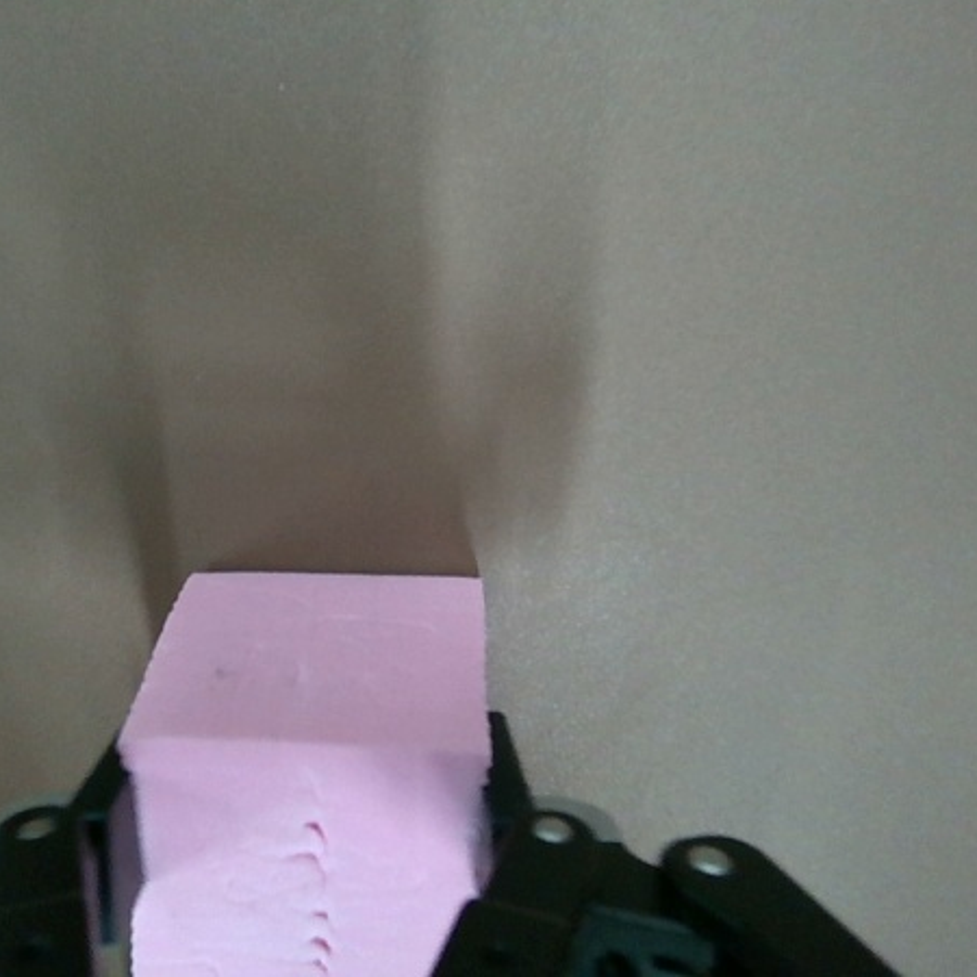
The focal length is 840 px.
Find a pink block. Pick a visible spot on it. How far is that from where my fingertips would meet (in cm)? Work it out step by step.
Where the fingertips would meet: at (316, 783), depth ≈ 16.4 cm
Pink block: at (307, 728), depth ≈ 12.6 cm
Forward = object depth - fingertip depth = 12.6 - 16.4 = -3.8 cm
Right of the fingertips ≈ 0.1 cm
Down from the fingertips ≈ -2.3 cm
Total distance = √(forward² + right² + down²) = √((-3.8)² + 0.1² + (-2.3)²) = 4.4 cm
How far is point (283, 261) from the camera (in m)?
0.165
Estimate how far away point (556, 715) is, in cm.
19.0
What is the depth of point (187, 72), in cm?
15.6
